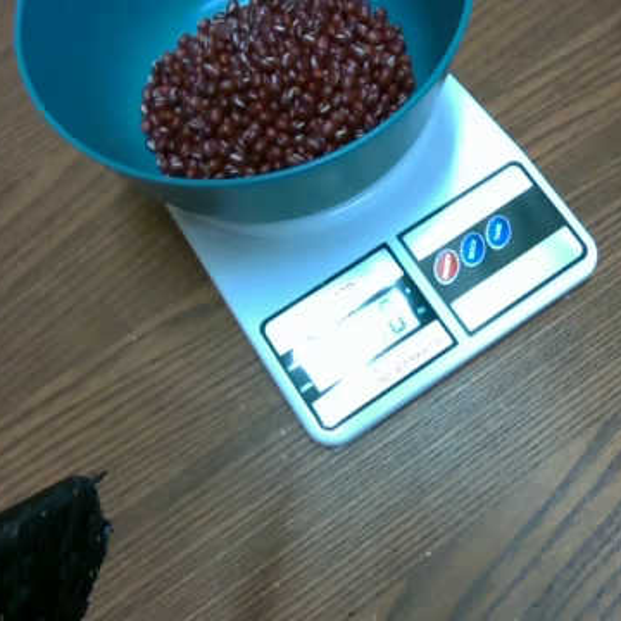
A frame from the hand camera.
In the tool frame, the bowl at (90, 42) is offset from the fingertips by 121 mm to the left, 71 mm up and 190 mm forward.
The distance between the camera and the scale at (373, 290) comes out to 248 mm.
The rectangular display at (359, 333) lies at roughly 244 mm from the camera.
